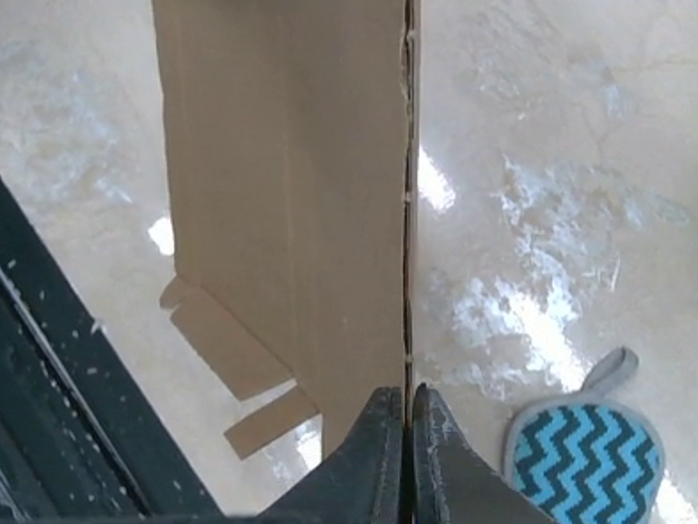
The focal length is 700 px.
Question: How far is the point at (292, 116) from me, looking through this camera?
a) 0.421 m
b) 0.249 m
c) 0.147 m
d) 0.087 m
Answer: b)

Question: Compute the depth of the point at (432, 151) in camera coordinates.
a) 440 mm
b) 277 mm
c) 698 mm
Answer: a)

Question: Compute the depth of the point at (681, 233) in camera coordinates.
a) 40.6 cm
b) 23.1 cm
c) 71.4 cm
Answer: a)

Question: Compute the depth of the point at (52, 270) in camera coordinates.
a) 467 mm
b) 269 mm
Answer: a)

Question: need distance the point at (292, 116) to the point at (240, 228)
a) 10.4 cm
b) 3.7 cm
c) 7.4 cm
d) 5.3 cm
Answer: c)

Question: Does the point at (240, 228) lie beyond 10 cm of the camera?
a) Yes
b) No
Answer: a)

